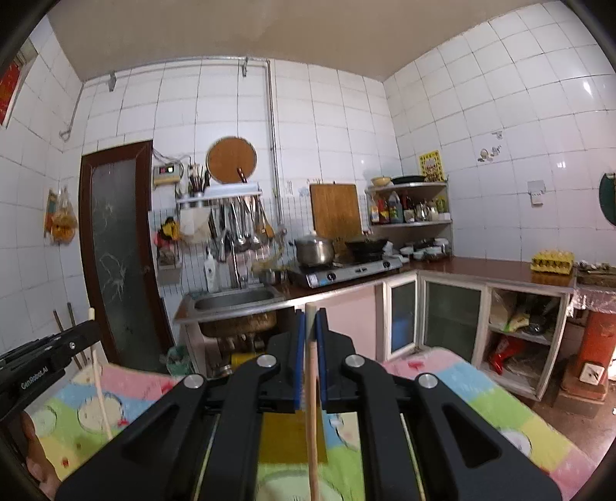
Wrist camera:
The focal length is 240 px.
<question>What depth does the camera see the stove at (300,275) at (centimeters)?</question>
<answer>138.5cm</answer>
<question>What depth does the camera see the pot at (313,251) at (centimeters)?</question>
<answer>142.3cm</answer>
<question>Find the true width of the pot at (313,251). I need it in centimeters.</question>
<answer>23.2cm</answer>
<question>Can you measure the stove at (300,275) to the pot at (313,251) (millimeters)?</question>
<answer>165mm</answer>
